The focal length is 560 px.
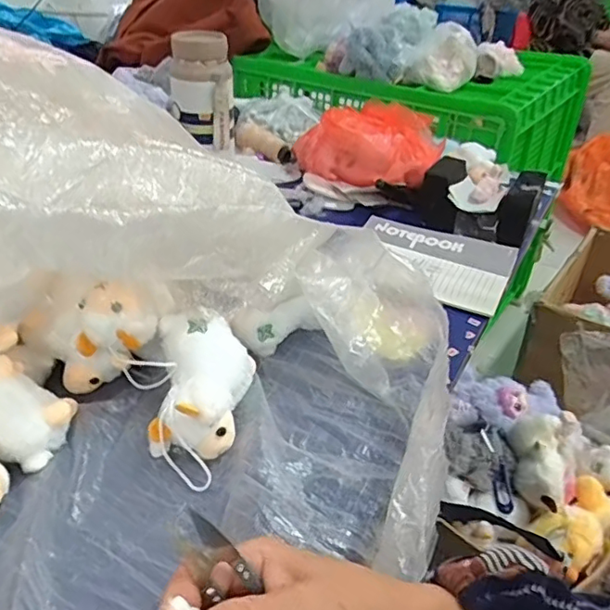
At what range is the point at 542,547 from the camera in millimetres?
715

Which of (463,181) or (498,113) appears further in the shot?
(498,113)

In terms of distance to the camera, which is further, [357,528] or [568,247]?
[568,247]

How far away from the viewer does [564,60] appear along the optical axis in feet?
4.16

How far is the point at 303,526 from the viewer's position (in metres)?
0.38

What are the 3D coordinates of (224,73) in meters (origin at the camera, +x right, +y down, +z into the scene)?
(-0.117, -0.338, 0.822)

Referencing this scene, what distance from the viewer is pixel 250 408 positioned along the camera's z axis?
0.46 metres

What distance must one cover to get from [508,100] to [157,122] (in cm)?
72.0

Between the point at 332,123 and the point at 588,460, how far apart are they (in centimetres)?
63.1

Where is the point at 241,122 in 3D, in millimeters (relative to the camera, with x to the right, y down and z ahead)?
(-116, -333, 1029)

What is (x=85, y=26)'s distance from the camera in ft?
8.25

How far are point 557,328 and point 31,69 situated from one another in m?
1.02

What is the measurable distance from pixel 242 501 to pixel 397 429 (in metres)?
0.15

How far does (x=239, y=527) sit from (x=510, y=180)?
2.524 feet

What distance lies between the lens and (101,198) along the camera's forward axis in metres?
0.39

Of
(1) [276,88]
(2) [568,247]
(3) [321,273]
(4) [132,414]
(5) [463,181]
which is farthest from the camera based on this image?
(2) [568,247]

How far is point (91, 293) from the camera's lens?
1.440 ft

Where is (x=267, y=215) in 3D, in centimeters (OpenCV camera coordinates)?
(-3.1, -7.4, 46.5)

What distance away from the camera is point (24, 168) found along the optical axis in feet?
1.16

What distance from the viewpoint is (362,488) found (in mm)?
417

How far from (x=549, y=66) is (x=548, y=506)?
0.95 meters

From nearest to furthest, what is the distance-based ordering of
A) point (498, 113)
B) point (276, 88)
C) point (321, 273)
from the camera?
point (321, 273)
point (498, 113)
point (276, 88)

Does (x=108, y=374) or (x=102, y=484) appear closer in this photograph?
(x=102, y=484)
